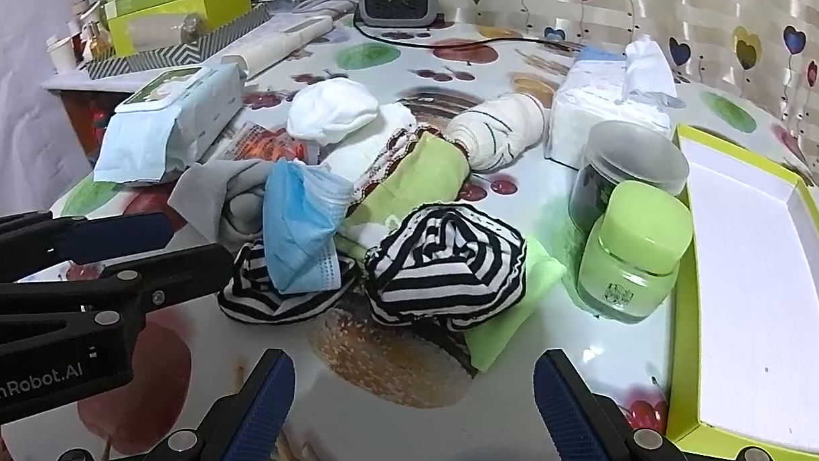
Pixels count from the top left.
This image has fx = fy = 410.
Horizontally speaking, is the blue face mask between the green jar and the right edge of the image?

no

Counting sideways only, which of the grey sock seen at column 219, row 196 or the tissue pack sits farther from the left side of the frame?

the tissue pack

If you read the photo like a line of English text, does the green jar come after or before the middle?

after

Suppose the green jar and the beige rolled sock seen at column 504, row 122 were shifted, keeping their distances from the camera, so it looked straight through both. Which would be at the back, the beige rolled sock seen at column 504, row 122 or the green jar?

the beige rolled sock

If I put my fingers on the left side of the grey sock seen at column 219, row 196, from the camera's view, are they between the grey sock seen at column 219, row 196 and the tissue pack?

no

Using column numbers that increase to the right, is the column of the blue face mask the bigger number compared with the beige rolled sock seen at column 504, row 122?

no

